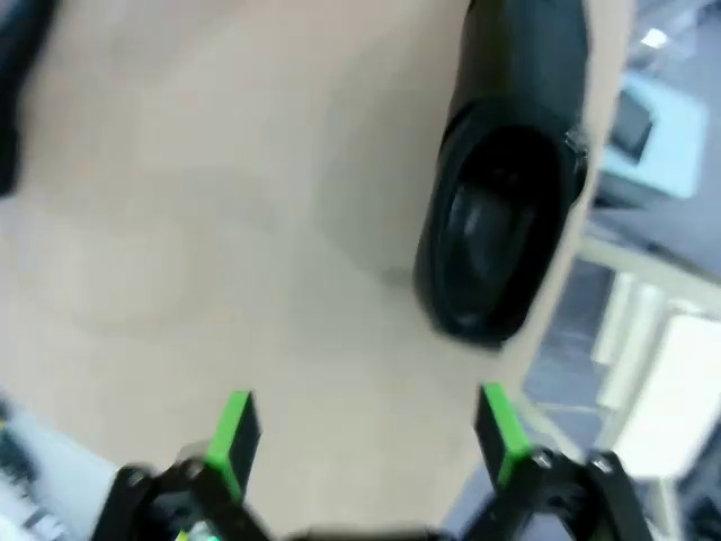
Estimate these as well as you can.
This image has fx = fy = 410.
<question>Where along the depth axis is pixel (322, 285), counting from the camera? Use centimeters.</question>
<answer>Approx. 29.5 centimeters.</answer>
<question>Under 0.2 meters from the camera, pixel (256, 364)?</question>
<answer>No.</answer>
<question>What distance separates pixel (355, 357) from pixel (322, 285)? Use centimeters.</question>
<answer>Approx. 6.1 centimeters.</answer>
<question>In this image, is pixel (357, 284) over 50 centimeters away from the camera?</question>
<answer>No.</answer>
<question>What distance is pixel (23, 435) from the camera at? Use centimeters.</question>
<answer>Approx. 64.2 centimeters.</answer>
